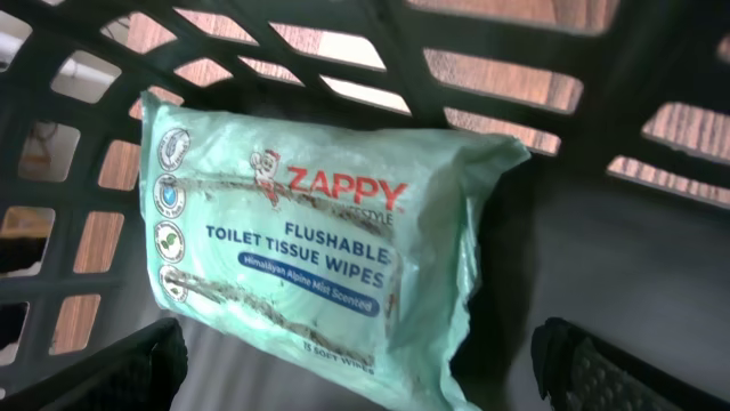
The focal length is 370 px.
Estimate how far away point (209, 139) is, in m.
0.12
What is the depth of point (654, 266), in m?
0.09
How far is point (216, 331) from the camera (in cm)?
14.7
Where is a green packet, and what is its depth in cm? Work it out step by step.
Pixel: (313, 218)
Edges: (307, 367), (335, 128)
Apparent size = sqrt((335 - 307)^2 + (367 - 128)^2) = 241 px
Actual size ≈ 6.9 cm
Distance = focal length * actual size / apparent size = 370 * 6.9 / 241 = 10.6 cm
